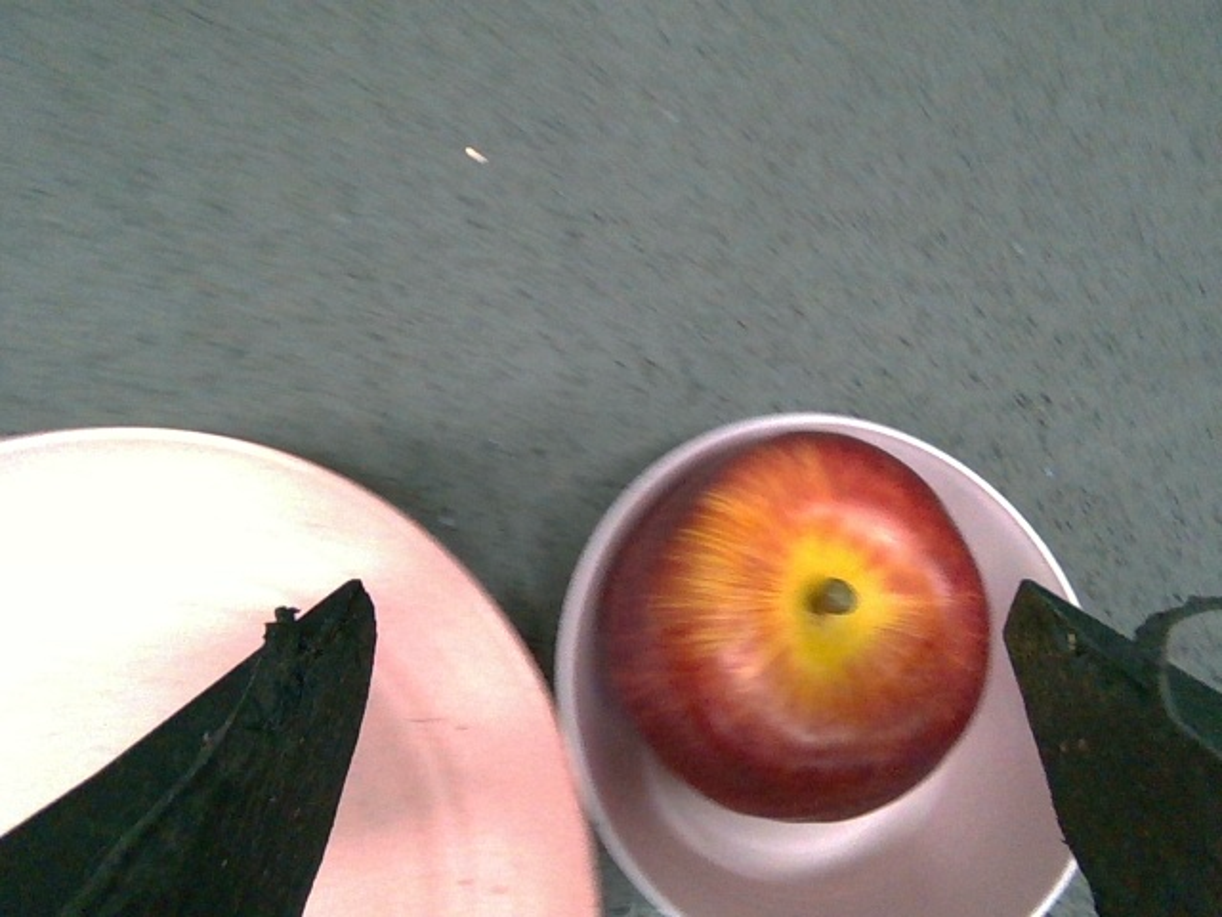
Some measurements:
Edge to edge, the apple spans 2.9 inches.
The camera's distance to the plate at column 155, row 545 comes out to 7.4 inches.
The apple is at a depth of 5.4 inches.
